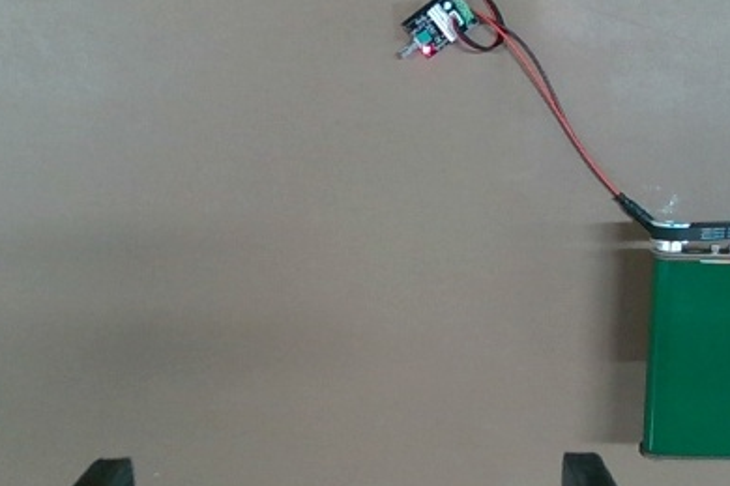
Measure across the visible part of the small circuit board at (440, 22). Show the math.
Physical span ≈ 6.5 cm
Endpoints: (399, 54), (466, 3)
Span in pixels = sqrt((466 - 399)^2 + (54 - 3)^2) = 84 px
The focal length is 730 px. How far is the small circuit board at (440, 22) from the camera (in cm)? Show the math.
Depth = focal length * physical span / span in pixels = 730 * 6.5 / 84 = 56.5 cm
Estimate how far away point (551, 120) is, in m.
0.58
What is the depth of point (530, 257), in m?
0.60
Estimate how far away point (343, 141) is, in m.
0.59
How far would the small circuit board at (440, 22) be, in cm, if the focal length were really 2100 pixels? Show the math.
Depth = focal length * physical span / span in pixels = 2100 * 6.5 / 84 = 162.5 cm
